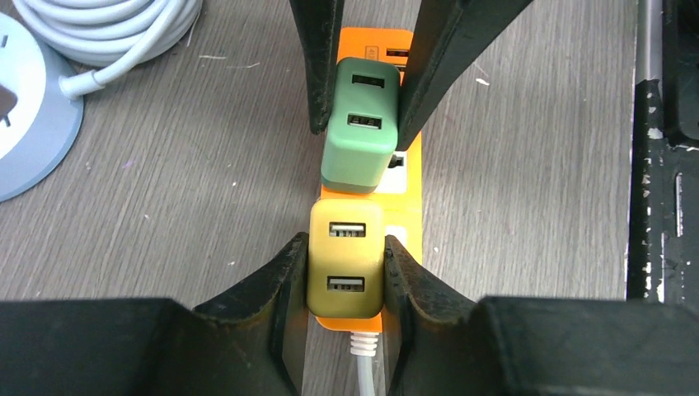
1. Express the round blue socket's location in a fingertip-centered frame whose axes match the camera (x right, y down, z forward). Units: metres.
(-0.157, -0.062, 0.034)
